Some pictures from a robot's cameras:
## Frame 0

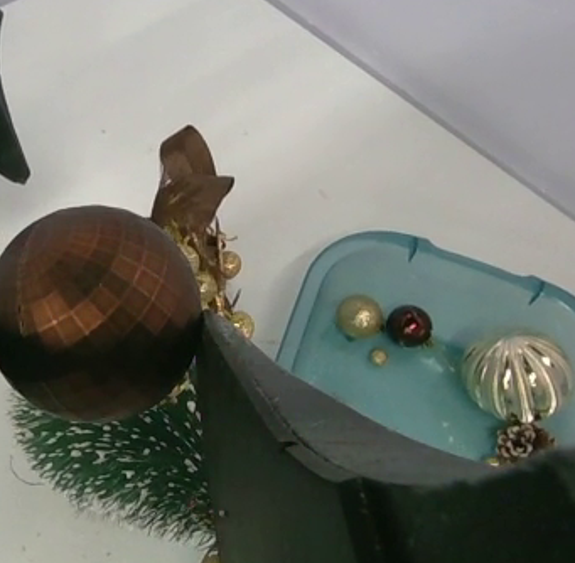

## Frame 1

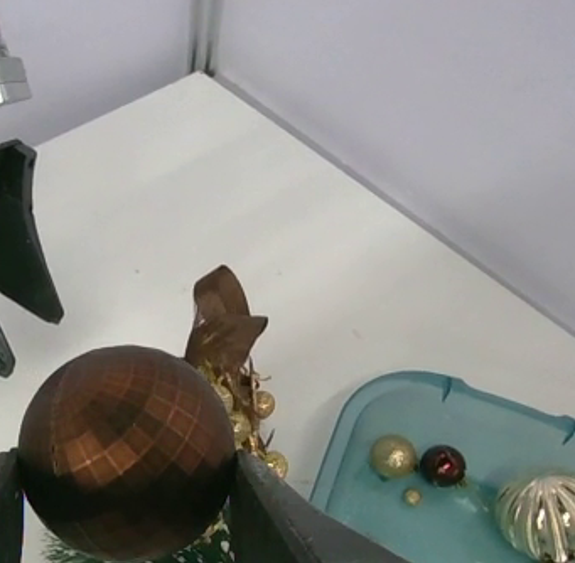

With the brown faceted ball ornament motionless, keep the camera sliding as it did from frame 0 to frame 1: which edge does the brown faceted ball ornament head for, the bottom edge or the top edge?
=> the bottom edge
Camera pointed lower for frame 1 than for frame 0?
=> no
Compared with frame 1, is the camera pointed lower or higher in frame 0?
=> lower
